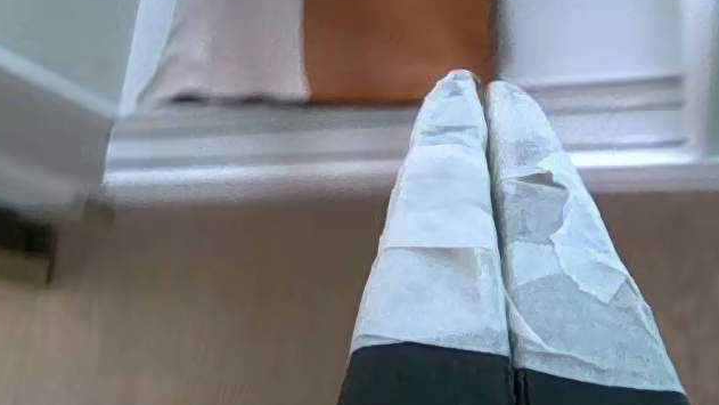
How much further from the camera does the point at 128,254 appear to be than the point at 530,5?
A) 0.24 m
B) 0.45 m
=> A) 0.24 m
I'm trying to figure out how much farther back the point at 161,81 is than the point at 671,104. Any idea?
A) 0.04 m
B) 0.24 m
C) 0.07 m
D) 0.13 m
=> D) 0.13 m
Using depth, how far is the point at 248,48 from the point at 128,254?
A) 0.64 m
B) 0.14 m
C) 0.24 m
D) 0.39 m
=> D) 0.39 m
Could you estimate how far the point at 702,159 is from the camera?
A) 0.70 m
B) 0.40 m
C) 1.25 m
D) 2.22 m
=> A) 0.70 m
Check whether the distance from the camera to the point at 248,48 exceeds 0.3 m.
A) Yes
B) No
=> A) Yes
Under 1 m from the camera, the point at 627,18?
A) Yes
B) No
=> A) Yes
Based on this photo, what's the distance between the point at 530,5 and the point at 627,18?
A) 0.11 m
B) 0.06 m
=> A) 0.11 m
